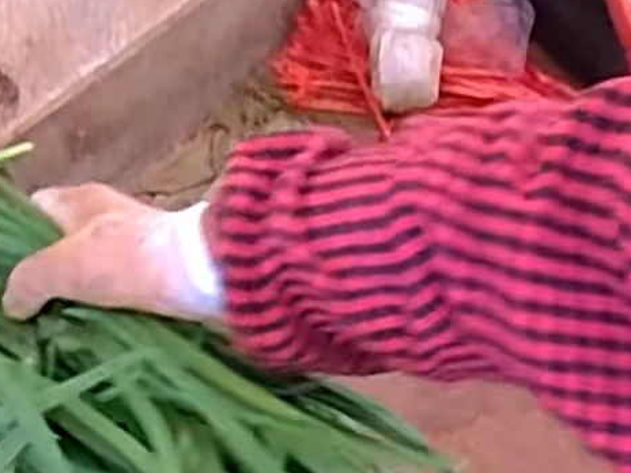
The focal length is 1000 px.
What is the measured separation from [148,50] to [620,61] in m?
0.599

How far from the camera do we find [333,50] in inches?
49.27

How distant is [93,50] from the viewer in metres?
0.984

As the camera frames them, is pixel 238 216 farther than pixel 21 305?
No

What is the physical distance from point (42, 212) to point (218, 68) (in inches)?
26.50

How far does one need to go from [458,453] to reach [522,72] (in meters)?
0.556

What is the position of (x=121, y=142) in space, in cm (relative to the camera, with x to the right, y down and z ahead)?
(-20.5, -9.9, 107.7)

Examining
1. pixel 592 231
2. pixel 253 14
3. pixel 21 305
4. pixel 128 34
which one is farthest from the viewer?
pixel 253 14

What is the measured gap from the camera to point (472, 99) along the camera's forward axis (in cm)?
119.3

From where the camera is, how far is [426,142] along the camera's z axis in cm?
41.8

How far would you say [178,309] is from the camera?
489mm

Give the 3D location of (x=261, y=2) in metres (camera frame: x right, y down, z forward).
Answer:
(-0.063, -0.275, 1.208)

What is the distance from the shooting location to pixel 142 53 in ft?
3.423

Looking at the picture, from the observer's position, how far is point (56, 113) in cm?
96.6

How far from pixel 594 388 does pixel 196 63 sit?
2.783ft

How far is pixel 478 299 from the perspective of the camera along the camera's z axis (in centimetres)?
39.9

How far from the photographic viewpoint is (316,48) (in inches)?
48.93

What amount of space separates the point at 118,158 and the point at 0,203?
0.547m

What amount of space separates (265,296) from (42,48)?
0.554 meters

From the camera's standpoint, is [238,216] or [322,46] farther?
[322,46]

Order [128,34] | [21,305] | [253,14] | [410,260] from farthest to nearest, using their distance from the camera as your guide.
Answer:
1. [253,14]
2. [128,34]
3. [21,305]
4. [410,260]

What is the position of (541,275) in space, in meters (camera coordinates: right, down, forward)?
(0.085, 0.015, 0.373)

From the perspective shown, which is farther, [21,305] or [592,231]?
[21,305]
